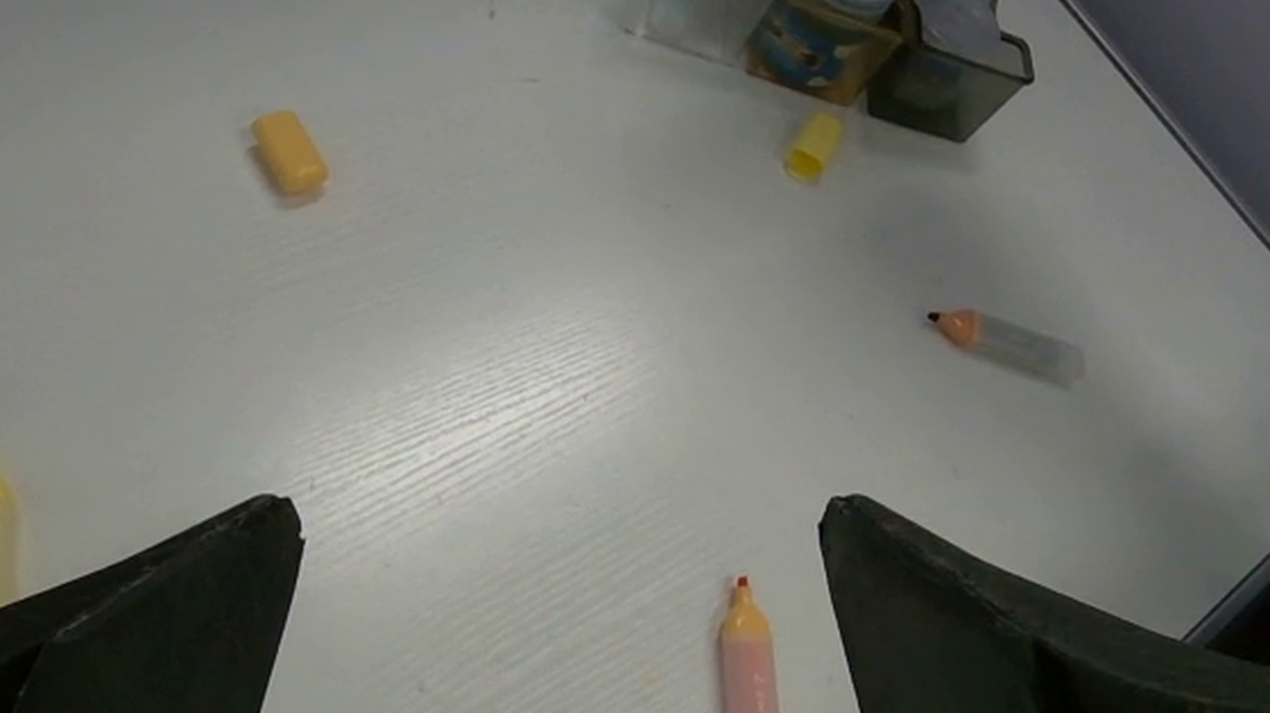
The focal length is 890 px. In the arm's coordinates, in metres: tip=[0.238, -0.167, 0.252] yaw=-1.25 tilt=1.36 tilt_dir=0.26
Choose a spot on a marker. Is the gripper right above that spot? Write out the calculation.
Marker: pixel (976, 333)
Going straight down, the gripper lands at: (424, 709)
Gap right in the image ≈ 0.295 m
Gap up in the image ≈ 0.211 m
Image right, in the arm's axes = (cos(yaw), sin(yaw)) = (cos(-1.25), sin(-1.25)) = (0.315, -0.949)
Image up, in the arm's axes = (-sin(yaw), cos(yaw)) = (0.949, 0.315)
Move = gap right × image right + gap up × image up = 0.295 × (0.315, -0.949) + 0.211 × (0.949, 0.315) = (0.293, -0.213) m
New position = tip + move = (0.238, -0.167) + (0.293, -0.213) = (0.531, -0.380) m
Length of the move = √(0.293² + (-0.213)²) = 0.362 m
Lined up (within 0.02 m)? 0.362 ≥ 0.02, so no
